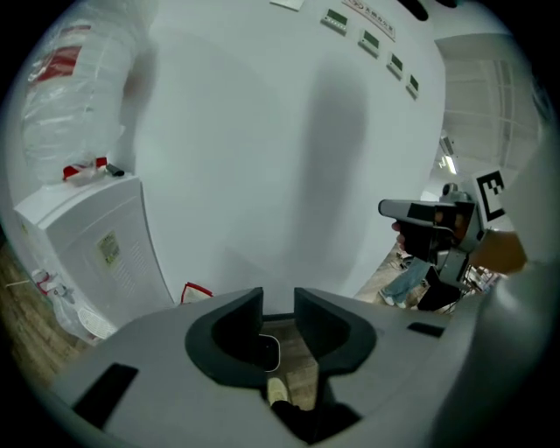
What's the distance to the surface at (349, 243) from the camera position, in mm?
Approx. 559 mm.

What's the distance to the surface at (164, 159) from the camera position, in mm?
Approx. 255 mm.

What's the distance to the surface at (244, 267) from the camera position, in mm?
Approx. 491 mm.

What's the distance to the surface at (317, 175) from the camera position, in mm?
Approx. 371 mm.

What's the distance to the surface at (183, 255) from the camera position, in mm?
Approx. 405 mm.

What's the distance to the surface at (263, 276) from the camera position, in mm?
Approx. 541 mm.

